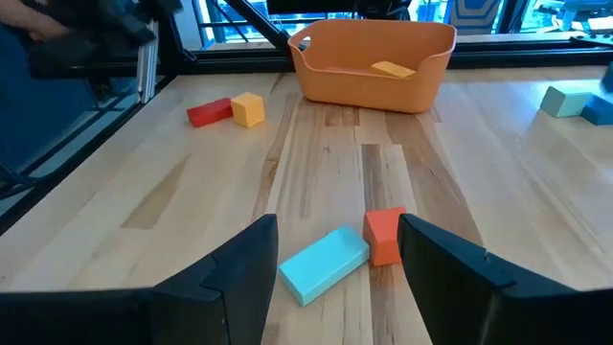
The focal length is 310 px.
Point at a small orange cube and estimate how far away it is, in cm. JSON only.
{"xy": [385, 235], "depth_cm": 21.1}
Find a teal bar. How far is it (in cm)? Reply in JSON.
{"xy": [324, 265], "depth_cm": 21.1}
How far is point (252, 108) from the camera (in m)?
0.38
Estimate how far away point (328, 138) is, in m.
0.36
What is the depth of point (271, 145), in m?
0.36
